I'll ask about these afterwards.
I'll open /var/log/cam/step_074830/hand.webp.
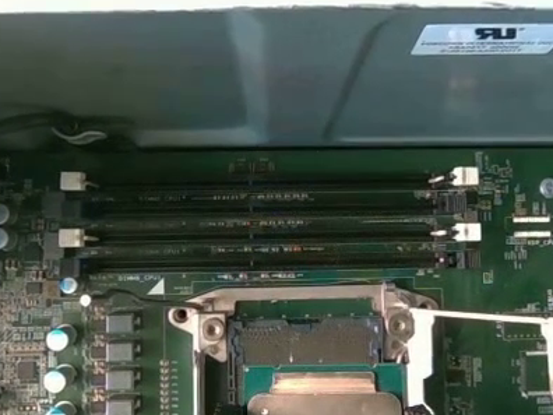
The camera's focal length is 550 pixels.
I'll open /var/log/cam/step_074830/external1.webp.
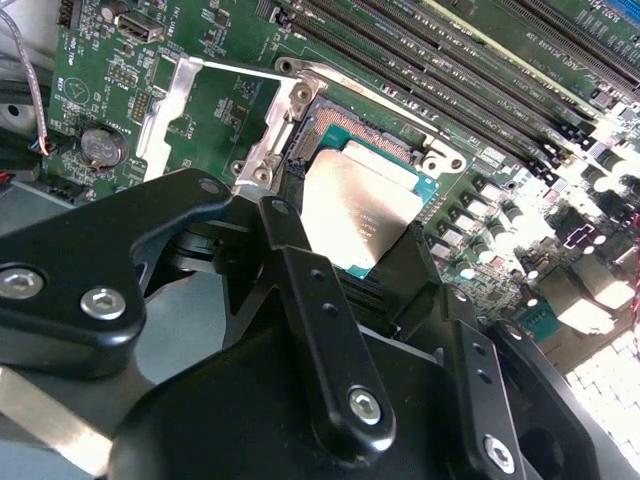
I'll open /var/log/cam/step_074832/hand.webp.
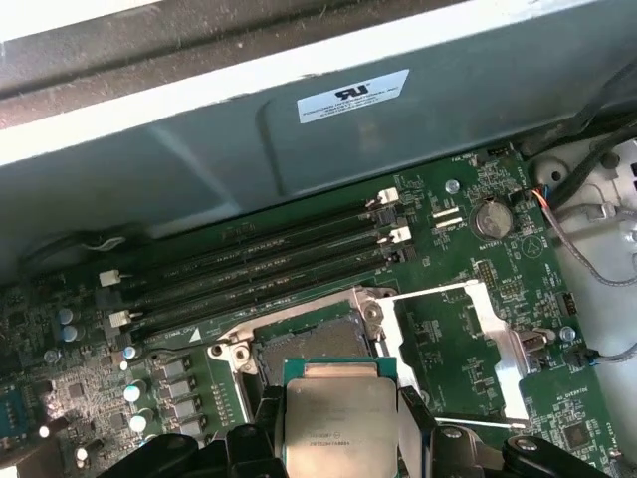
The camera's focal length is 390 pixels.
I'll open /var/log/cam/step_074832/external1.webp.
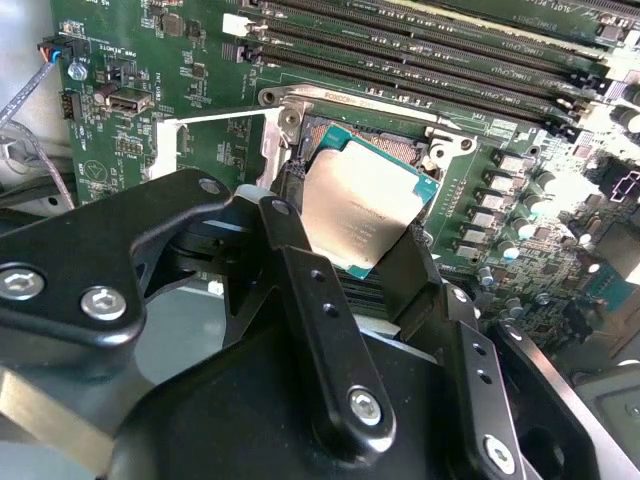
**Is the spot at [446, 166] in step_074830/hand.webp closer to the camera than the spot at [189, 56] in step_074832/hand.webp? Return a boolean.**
False

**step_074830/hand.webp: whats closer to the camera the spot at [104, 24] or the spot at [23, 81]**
spot at [104, 24]

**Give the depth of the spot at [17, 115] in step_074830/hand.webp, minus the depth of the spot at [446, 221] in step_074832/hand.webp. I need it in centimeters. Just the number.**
-4.0

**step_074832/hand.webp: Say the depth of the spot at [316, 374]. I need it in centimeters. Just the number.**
14.8

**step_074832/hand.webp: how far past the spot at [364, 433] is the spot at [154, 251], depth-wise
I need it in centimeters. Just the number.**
6.4

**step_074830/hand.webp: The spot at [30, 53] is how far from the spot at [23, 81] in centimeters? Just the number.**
2.2

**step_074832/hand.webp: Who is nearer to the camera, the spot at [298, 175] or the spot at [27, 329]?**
spot at [298, 175]

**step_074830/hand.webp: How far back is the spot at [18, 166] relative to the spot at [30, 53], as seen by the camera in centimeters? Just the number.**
8.9

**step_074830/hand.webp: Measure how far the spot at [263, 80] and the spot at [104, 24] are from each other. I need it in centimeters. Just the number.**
4.0

